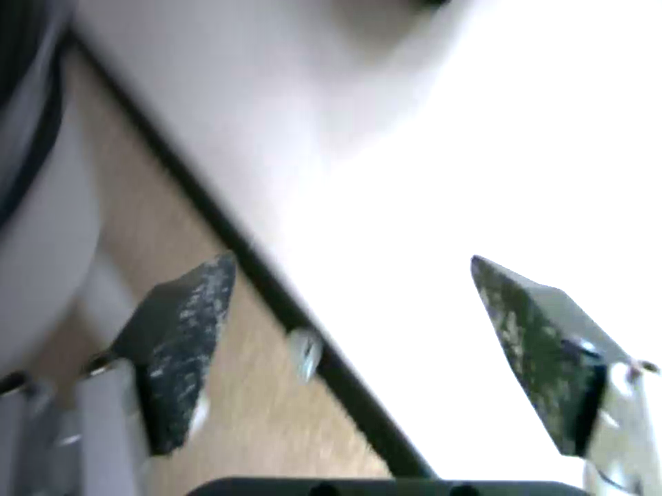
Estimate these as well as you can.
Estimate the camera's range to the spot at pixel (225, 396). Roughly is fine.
17 inches
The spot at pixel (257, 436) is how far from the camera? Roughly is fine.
17 inches
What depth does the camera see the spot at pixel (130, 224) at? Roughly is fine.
19 inches
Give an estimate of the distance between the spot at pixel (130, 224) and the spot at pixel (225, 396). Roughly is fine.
9 inches
